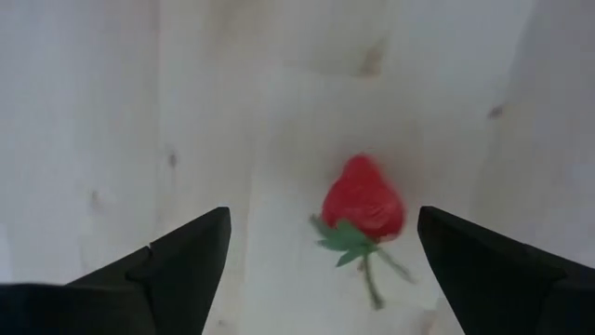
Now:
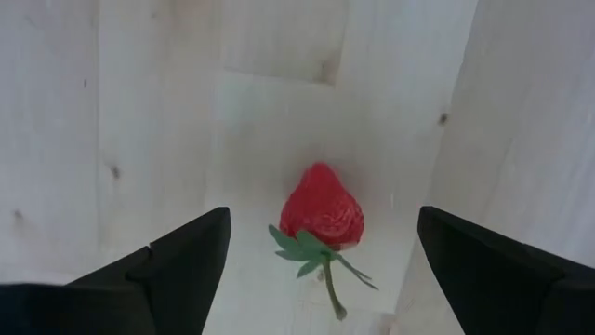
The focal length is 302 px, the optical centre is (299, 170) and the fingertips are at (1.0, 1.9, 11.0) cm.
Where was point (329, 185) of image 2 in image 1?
[368, 178]
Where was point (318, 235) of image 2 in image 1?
[357, 227]
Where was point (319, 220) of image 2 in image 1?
[358, 211]
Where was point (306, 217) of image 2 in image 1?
[346, 209]
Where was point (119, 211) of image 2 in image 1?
[175, 196]
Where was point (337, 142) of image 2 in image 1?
[379, 135]
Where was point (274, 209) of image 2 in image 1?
[317, 199]
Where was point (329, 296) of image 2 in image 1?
[367, 287]
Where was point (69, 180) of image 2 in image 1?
[133, 166]
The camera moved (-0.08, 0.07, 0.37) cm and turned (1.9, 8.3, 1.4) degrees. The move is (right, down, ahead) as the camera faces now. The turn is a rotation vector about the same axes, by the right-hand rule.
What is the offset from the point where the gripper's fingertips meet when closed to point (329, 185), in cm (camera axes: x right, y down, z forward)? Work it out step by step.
Same point in image 1: (368, 178)
Lens distortion: small
Without the rotation = (368, 178) rotated by (-1.9, -8.3, -1.4) degrees = (323, 187)
Disparity in x = 323 - 329 = -6 px, too small to triangulate
Estimated depth: about 11.0 cm
Right of the camera = (x - centre x) * depth / focal length = (329 - 299) * 11.0 / 302 = 1.1 cm
Down from the camera = (y - centre y) * depth / focal length = (185 - 170) * 11.0 / 302 = 0.5 cm
Offset = (right, down, depth) - fingertips = (1.1, 0.5, 11.0) - (1.0, 1.9, 11.0) = (0.1, -1.4, 0.0) cm
Between the fingers? maybe
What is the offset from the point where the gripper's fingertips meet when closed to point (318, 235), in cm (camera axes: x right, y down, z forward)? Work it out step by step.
Same point in image 1: (357, 227)
Lens distortion: small
Without the rotation = (357, 227) rotated by (-1.9, -8.3, -1.4) degrees = (314, 235)
Disparity in x = 314 - 318 = -4 px, too small to triangulate
Estimated depth: about 10.1 cm
Right of the camera = (x - centre x) * depth / focal length = (318 - 299) * 10.1 / 302 = 0.6 cm
Down from the camera = (y - centre y) * depth / focal length = (235 - 170) * 10.1 / 302 = 2.2 cm
Offset = (right, down, depth) - fingertips = (0.6, 2.2, 10.1) - (1.0, 1.9, 11.0) = (-0.4, 0.3, -0.9) cm
Between the fingers? yes
